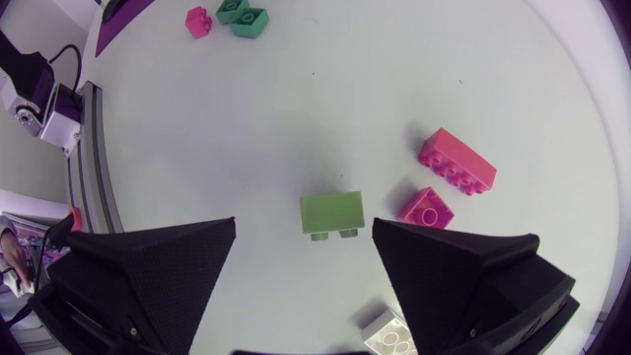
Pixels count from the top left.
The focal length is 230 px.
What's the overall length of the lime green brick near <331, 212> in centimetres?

3.1 cm

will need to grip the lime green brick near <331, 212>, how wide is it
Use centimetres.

1.8 cm

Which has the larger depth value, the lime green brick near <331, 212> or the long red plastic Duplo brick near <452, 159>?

the long red plastic Duplo brick

